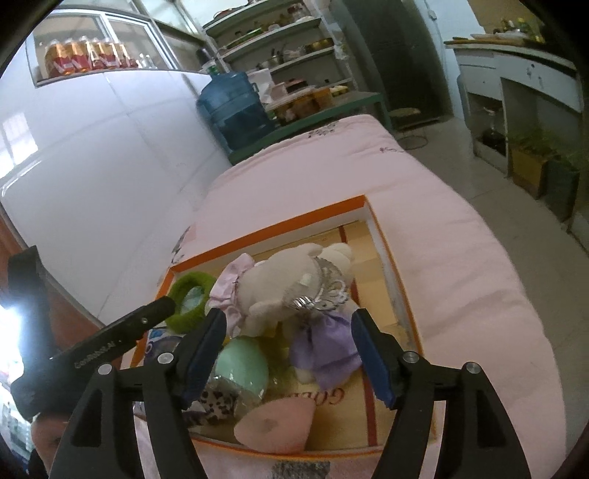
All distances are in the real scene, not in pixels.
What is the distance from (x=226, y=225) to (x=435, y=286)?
35.9 centimetres

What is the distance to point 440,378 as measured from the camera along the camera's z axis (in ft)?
0.204

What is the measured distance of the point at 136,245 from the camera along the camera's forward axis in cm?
40.2

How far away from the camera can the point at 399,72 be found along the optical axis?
1.321 m

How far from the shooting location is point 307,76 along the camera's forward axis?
5.609 ft

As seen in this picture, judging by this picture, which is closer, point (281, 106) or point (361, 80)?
point (281, 106)

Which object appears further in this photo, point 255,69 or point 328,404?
point 255,69

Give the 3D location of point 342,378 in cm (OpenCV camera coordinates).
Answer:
(3.3, 8.1, 12.7)

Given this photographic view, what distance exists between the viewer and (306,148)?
522 mm

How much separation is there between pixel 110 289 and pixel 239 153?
0.904m

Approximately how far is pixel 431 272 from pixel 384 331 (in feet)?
0.226

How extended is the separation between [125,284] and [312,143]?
20.78 inches

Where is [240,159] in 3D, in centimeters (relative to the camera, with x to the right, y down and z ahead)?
(-25.3, -46.0, 104.9)

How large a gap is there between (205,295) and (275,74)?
2273 mm

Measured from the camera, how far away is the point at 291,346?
0.156 m

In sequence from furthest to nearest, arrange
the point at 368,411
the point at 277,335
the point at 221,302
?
the point at 277,335
the point at 221,302
the point at 368,411

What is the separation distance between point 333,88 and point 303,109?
1.976 feet

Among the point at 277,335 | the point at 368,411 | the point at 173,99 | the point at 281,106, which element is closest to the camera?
the point at 368,411

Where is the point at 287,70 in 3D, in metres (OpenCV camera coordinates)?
(-0.035, -1.727, 1.662)

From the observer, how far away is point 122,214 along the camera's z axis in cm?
38.3

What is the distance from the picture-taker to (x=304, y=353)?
14.2 centimetres

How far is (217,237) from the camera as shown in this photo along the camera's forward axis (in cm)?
39.5

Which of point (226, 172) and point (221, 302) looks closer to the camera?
point (221, 302)
